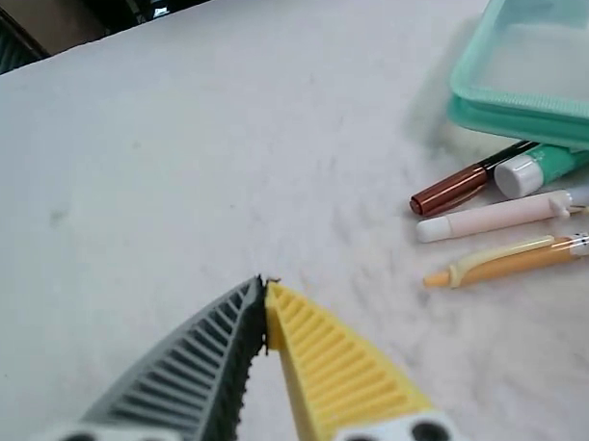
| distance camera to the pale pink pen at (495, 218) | 0.21 meters |
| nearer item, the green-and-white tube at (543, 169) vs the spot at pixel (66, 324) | the green-and-white tube at (543, 169) |
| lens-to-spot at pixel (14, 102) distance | 0.39 meters |
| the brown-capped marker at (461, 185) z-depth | 0.22 meters |
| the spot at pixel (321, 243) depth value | 0.23 meters |
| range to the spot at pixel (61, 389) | 0.22 meters |
